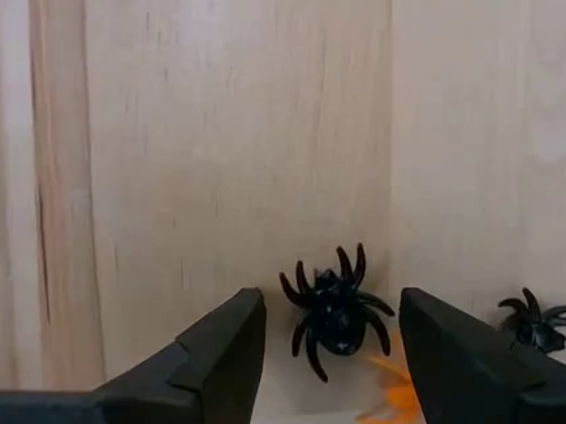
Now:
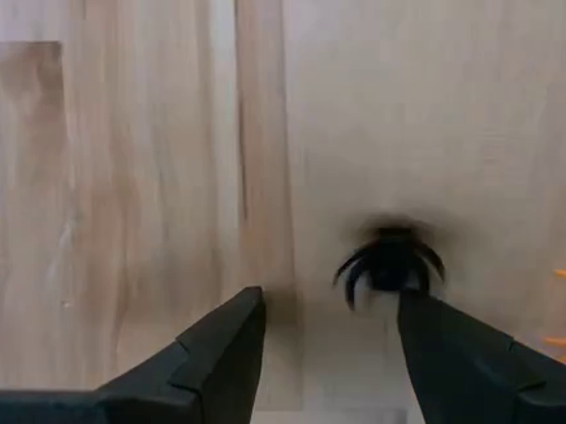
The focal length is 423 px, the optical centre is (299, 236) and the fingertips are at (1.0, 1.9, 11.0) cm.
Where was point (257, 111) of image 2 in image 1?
[60, 203]
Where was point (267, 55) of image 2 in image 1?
[69, 140]
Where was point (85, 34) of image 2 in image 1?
out of view
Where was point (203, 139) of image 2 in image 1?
out of view
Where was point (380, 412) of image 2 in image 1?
out of view
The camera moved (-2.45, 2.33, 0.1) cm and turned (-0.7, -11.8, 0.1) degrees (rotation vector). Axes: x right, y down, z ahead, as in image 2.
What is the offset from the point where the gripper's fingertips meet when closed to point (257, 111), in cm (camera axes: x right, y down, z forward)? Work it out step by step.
Same point in image 1: (60, 203)
Lens distortion: small
Without the rotation = (60, 203) rotated by (0.7, 11.8, -0.1) degrees = (164, 201)
Shift in x = 164 - 257 = -93 px
Pixels from centre = 164 - 299 = -135 px
Depth = (focal length * move right - pixels from centre * move ahead) / shift = (423 * (-2.45) - (-135) * 0.1) / (-93) = (-1036.35 - (-13.5)) / (-93) = -1022.85 / (-93) = 11.0 cm
Right of the camera = (x - centre x) * depth / focal length = (257 - 299) * 11.0 / 423 = -1.1 cm
Down from the camera = (y - centre y) * depth / focal length = (111 - 236) * 11.0 / 423 = -3.3 cm
From the fingertips = (right, down, depth) - fingertips = (-1.1, -3.3, 11.0) - (1.0, 1.9, 11.0) = (-2.1, -5.2, 0.0) cm
Between the fingers? no
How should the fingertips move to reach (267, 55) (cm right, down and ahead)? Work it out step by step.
Same point in image 1: (69, 140)
Lens distortion: small
Without the rotation = (69, 140) rotated by (0.7, 11.8, -0.1) degrees = (171, 143)
Shift in x = 171 - 267 = -96 px
Pixels from centre = 171 - 299 = -128 px
Depth = (focal length * move right - pixels from centre * move ahead) / shift = (423 * (-2.45) - (-128) * 0.1) / (-96) = (-1036.35 - (-12.8)) / (-96) = -1023.55 / (-96) = 10.7 cm
Right of the camera = (x - centre x) * depth / focal length = (267 - 299) * 10.7 / 423 = -0.8 cm
Down from the camera = (y - centre y) * depth / focal length = (55 - 236) * 10.7 / 423 = -4.6 cm
From the fingertips = (right, down, depth) - fingertips = (-0.8, -4.6, 10.7) - (1.0, 1.9, 11.0) = (-1.8, -6.5, -0.3) cm
Between the fingers? no
